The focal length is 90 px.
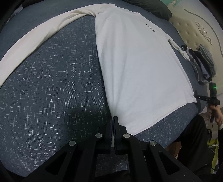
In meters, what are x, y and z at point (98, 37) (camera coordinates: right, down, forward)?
(-0.036, -0.164, 0.206)

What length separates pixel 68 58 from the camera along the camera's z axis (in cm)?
17.2

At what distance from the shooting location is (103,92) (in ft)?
0.587

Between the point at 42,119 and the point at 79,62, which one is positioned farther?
the point at 79,62

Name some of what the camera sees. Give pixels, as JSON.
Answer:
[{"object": "tufted cream headboard", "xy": [195, 27]}]

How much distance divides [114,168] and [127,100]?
0.155 metres

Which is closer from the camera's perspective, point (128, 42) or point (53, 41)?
point (53, 41)

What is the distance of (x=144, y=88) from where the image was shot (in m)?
0.200

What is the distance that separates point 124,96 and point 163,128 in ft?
0.500

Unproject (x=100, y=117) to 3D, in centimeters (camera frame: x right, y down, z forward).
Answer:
(-2.0, 4.2, 16.0)

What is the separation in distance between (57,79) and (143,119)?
204 millimetres

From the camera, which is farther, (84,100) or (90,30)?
(90,30)

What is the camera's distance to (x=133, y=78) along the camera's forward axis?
0.651ft

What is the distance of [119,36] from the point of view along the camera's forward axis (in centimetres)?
22.7

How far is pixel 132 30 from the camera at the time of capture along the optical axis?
26.8 centimetres

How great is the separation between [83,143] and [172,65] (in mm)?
411

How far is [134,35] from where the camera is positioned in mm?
258

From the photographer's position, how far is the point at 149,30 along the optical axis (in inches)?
13.05
